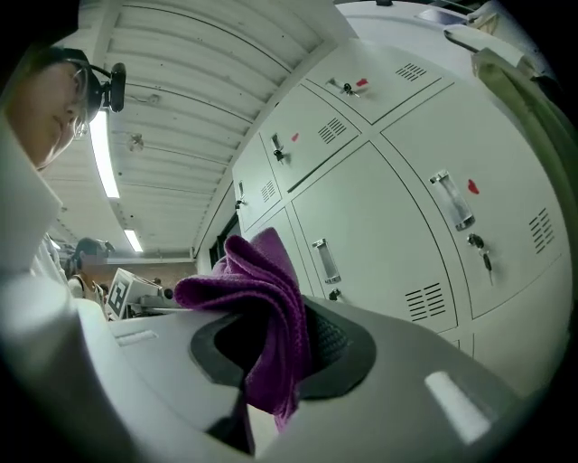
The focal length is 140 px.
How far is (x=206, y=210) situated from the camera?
2.704m

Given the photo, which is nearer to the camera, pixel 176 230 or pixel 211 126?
pixel 211 126

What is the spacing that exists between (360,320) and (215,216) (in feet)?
9.610

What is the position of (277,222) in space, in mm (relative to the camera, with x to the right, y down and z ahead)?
(-31, -20, 453)

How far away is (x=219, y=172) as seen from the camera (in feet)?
6.493

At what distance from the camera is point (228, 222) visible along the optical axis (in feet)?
9.500

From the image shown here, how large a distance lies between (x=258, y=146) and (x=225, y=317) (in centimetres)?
68.2

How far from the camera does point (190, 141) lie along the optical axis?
1342 mm

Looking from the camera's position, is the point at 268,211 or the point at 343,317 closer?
the point at 343,317

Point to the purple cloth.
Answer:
(271, 307)

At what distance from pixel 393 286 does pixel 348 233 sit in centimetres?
14.3

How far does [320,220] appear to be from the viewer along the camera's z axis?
0.342 meters

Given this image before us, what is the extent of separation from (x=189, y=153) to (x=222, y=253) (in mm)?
2363

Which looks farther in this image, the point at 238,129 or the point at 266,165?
the point at 238,129

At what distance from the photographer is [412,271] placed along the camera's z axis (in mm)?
193

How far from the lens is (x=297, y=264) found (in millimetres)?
383

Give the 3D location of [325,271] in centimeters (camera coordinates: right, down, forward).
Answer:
(9.4, 10.5, 32.0)

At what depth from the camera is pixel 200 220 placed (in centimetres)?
294.1
